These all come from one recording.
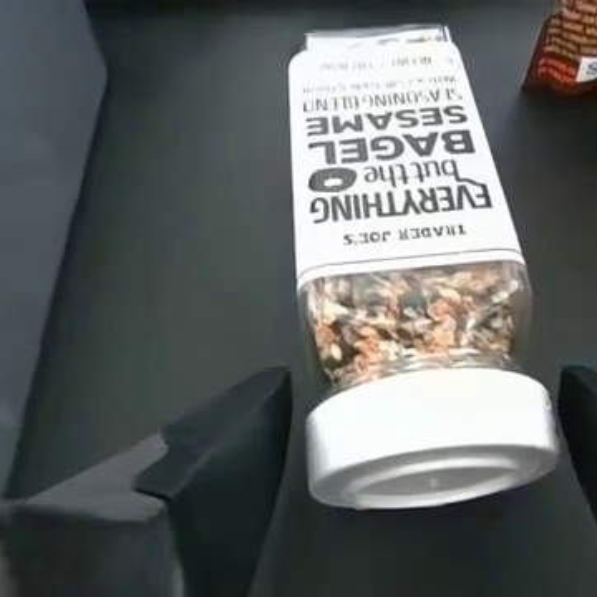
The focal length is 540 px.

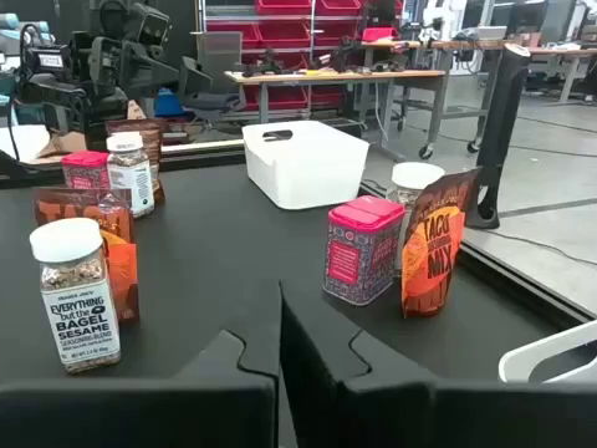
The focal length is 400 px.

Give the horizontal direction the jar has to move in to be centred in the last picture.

right

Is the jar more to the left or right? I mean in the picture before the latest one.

right

